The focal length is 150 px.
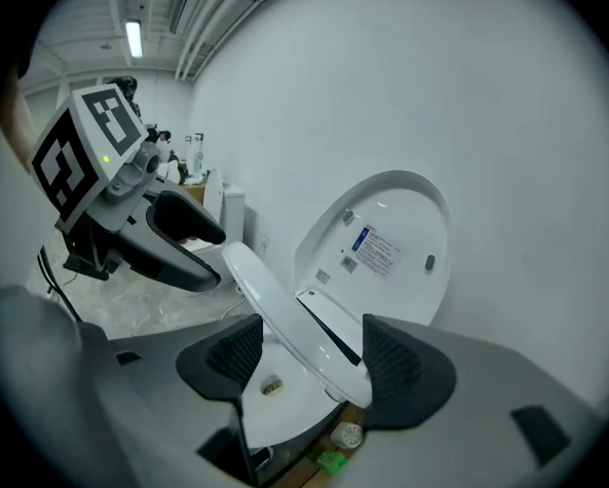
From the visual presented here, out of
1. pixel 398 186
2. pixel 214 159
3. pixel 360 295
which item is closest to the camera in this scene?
pixel 398 186

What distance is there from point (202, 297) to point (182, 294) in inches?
6.57

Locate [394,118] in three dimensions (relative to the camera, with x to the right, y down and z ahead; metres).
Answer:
(0.272, -0.380, 0.346)

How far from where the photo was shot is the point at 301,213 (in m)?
0.712

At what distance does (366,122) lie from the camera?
411 millimetres

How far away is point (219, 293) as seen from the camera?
1087 millimetres

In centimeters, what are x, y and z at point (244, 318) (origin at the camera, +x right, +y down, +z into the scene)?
(-3.5, 4.4, 8.4)

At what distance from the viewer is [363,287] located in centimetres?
45.4

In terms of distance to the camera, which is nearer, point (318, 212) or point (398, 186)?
point (398, 186)

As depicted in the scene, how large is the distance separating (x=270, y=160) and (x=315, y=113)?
0.367 meters

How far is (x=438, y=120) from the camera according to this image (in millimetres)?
266

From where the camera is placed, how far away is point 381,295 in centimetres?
41.4

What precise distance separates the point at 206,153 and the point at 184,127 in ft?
8.212

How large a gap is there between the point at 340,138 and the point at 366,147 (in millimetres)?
114

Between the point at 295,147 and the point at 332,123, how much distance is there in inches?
8.57

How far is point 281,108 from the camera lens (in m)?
0.664

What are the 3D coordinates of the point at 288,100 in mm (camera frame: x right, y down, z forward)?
(-94, -740, 621)

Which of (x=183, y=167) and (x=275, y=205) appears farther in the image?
(x=183, y=167)

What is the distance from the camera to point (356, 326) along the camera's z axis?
466 millimetres

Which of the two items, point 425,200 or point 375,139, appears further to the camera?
point 375,139

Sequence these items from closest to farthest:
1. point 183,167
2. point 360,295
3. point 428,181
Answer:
point 428,181
point 360,295
point 183,167

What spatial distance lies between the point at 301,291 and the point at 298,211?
365mm

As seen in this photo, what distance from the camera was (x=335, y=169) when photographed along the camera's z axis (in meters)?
0.534
